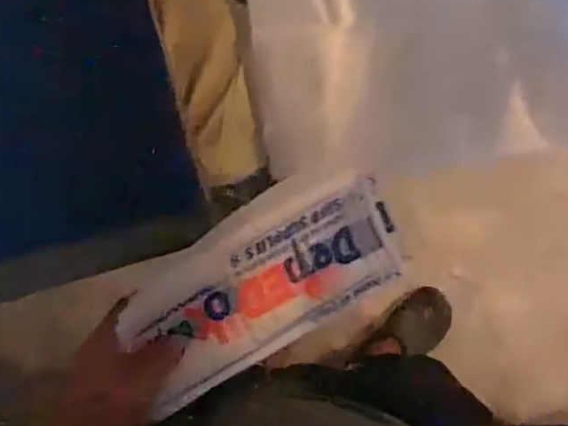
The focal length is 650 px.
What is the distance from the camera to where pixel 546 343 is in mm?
1348

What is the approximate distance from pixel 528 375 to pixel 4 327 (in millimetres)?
1046

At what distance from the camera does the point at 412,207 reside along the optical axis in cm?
137.8

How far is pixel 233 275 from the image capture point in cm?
54.3

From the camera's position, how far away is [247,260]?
0.547 metres

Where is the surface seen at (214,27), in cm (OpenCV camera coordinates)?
(-7.0, -18.6, 65.8)

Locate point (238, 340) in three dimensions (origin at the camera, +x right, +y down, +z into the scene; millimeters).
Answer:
(-38, 106, 545)

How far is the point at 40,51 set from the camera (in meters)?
0.756

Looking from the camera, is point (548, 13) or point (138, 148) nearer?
point (548, 13)

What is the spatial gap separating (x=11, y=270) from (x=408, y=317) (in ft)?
2.625

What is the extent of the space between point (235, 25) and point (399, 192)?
0.781 meters

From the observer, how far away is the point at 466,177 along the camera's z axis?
1351 millimetres

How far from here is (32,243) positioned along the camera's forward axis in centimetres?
78.4

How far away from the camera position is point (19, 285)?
2.556 ft

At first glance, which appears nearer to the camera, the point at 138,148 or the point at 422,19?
the point at 422,19

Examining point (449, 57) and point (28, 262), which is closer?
point (449, 57)

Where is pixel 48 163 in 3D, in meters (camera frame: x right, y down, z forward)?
(-0.276, -0.058, 0.769)

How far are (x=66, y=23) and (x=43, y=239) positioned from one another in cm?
25.2

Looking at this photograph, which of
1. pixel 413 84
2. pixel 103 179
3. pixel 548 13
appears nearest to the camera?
pixel 548 13

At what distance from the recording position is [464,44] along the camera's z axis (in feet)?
1.920

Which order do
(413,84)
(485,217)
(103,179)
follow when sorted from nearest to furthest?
(413,84)
(103,179)
(485,217)

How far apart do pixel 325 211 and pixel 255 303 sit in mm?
103

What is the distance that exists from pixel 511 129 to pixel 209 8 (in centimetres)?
31.6
